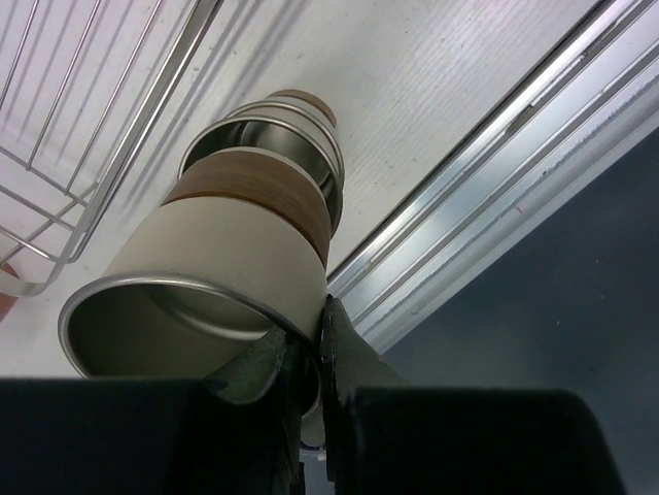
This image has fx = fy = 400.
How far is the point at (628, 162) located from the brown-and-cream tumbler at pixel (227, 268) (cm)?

Roughly 31 centimeters.

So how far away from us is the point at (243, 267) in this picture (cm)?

Its depth is about 10 centimeters.

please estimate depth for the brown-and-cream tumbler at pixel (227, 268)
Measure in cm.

I'd estimate 10 centimeters.

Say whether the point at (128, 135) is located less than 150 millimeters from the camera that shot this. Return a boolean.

False

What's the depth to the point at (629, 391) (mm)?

Depth: 395 millimeters.

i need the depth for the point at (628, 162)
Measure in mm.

That's 289 millimeters.

